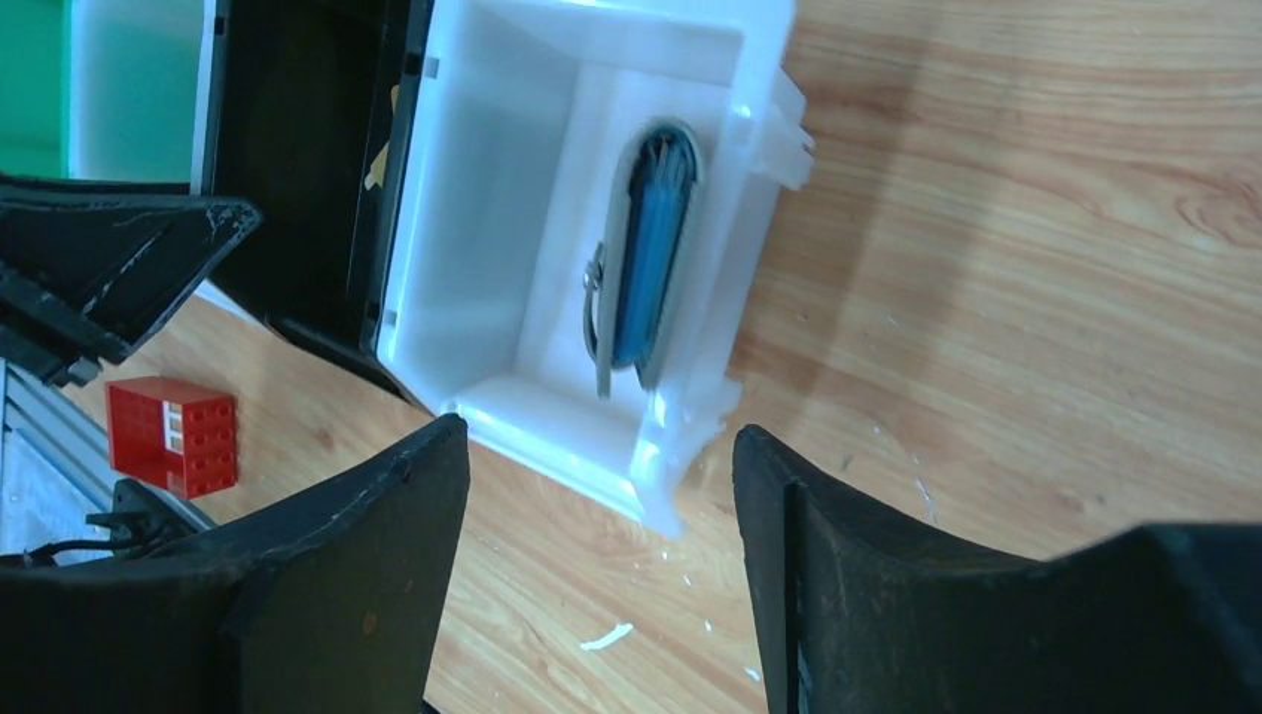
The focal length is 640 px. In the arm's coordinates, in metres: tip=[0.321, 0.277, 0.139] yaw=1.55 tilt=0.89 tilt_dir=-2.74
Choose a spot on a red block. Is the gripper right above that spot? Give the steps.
Red block: at (173, 417)
Where the gripper would land: (676, 402)
Gap right in the picture ~ -0.377 m
Gap up in the picture ~ -0.044 m
Picture right, in the arm's axes = (cos(yaw), sin(yaw)) = (cos(1.55), sin(1.55)) = (0.021, 1.000)
Picture up, in the arm's axes = (-sin(yaw), cos(yaw)) = (-1.000, 0.021)
Move = gap right * picture right + gap up * picture up = -0.377 * (0.021, 1.000) + (-0.044) * (-1.000, 0.021) = (0.036, -0.378) m
Goal = tip + move = (0.321, 0.277) + (0.036, -0.378) = (0.357, -0.101) m
Distance to move = sqrt(0.036**2 + (-0.378)**2) = 0.380 m
Lined up (within 0.02 m)? 0.380 >= 0.02, so no
